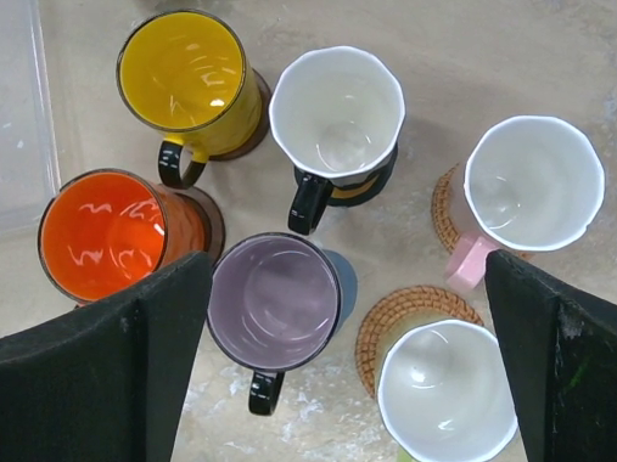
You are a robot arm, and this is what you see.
**Question:** Based on this wrist cam shot, is the orange-red cup at pixel x=115, y=226 left of where the TCP is now? (Y/N)
**Answer:** Y

**Question:** Is the tool tip left of the dark brown coaster at pixel x=393, y=311? (Y/N)
**Answer:** Y

**Question:** Report fingertip-to-yellow cup at pixel x=185, y=74 range. Use millimeters.
**Answer:** 307 millimeters

**Question:** Relative to the hand, does the white-pink mug at pixel x=528, y=189 fall on the left or right?
**Answer:** Right

